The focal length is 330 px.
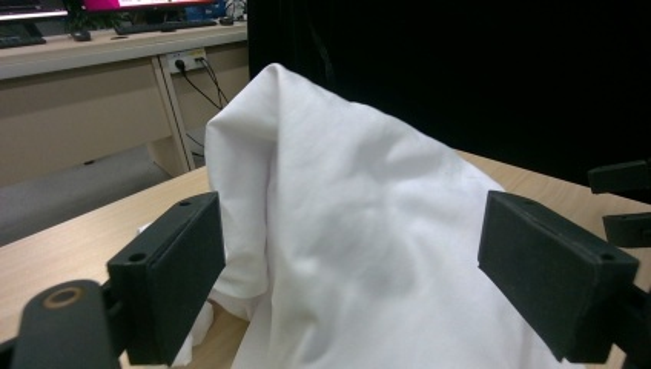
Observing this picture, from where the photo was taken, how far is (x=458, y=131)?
1.071 meters

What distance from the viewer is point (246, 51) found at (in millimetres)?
1604

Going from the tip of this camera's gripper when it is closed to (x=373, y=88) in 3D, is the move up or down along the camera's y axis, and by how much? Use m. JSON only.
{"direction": "up", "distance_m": 0.372}

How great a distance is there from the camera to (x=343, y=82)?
1.347 m

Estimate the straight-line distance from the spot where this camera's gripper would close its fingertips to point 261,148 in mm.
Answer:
121

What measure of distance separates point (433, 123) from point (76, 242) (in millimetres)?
1039

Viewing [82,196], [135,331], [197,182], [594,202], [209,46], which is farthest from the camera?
[82,196]

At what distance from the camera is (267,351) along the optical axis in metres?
0.224

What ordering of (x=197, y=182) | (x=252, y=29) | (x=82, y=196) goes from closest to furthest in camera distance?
(x=197, y=182) → (x=252, y=29) → (x=82, y=196)

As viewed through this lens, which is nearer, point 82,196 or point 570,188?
point 570,188

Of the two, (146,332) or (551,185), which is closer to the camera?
(146,332)

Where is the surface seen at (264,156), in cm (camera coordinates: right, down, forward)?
(-4.0, -1.9, 22.0)

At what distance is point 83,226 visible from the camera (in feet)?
1.186

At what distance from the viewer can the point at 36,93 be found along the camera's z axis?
1.150 m

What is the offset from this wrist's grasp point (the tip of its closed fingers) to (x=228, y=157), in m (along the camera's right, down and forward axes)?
(-0.072, -0.025, 0.100)

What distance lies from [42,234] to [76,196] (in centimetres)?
170.9

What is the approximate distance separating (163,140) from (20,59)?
64.5 centimetres

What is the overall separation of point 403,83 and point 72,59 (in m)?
1.169

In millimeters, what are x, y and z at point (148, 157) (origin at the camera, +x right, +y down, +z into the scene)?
(-1125, -175, 2108)

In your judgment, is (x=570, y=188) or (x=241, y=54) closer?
(x=570, y=188)

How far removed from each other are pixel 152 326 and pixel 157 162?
7.052 feet

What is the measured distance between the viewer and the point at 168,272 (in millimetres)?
70

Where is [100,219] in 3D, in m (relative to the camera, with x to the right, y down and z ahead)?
(-0.252, 0.038, 0.371)

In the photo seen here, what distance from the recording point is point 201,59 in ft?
4.825

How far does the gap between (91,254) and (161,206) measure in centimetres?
8.7

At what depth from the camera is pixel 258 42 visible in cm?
133.6

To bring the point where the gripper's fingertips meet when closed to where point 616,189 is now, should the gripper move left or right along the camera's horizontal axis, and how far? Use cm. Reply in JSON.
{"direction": "right", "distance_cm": 25.5}
